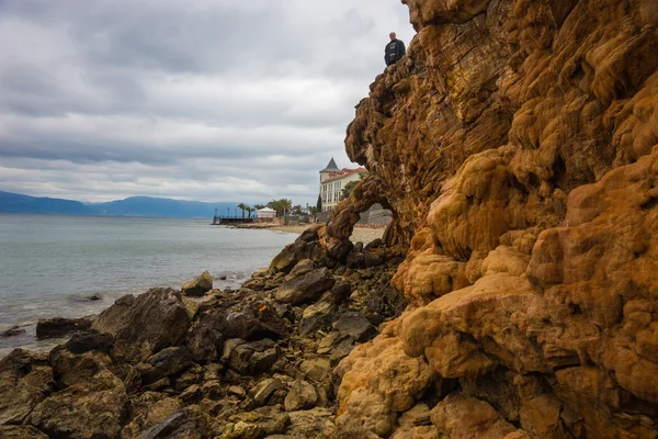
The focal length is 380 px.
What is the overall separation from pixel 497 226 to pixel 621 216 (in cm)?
403

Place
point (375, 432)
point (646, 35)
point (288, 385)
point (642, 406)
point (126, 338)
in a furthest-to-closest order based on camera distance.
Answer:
point (126, 338) → point (288, 385) → point (375, 432) → point (646, 35) → point (642, 406)

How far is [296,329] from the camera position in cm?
1742

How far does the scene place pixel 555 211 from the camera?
7777mm

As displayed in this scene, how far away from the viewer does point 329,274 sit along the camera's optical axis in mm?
24250

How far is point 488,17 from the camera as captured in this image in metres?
12.8

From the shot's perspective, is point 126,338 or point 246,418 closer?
point 246,418

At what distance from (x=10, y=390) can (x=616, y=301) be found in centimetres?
1308

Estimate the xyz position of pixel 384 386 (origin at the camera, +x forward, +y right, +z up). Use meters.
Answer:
(8.09, 1.17, -3.55)

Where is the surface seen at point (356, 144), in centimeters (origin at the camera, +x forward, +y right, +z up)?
(2981, 219, 587)

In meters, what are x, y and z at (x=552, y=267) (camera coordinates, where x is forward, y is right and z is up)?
(5.70, 3.33, -0.71)

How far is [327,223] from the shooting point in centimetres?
3403

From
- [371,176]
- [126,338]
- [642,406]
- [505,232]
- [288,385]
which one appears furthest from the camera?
[371,176]

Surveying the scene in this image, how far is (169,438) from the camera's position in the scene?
824 cm

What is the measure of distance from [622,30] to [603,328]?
4810mm

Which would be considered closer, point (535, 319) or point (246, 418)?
point (535, 319)

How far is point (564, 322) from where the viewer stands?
5504 millimetres

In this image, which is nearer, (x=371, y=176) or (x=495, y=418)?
(x=495, y=418)

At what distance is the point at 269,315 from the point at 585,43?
46.0 feet

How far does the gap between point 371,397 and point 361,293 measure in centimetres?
1501

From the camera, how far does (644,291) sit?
4.66 metres

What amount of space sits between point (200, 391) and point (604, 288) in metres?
10.5

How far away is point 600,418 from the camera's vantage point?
5359 mm
